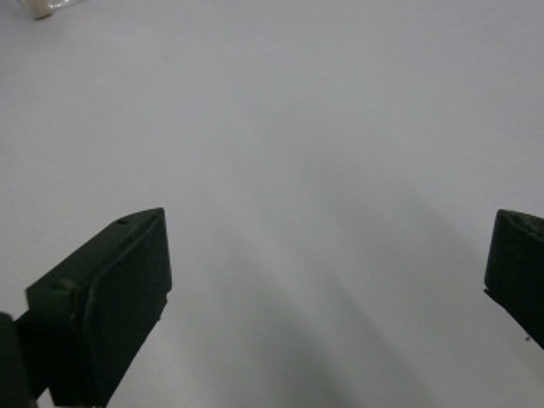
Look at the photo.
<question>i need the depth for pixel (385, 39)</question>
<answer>About 21.4 centimetres.</answer>
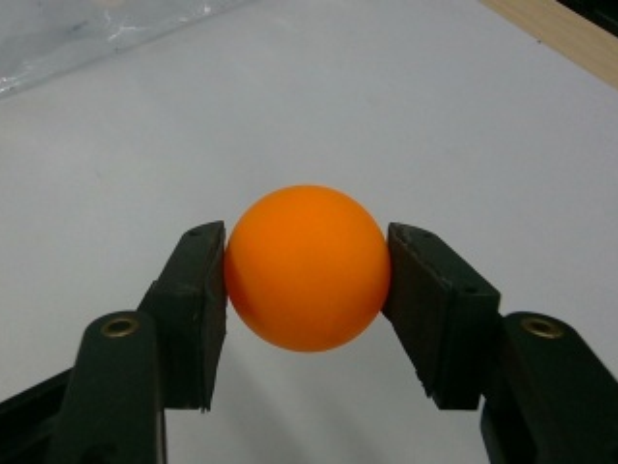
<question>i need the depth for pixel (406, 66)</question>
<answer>About 27.9 centimetres.</answer>
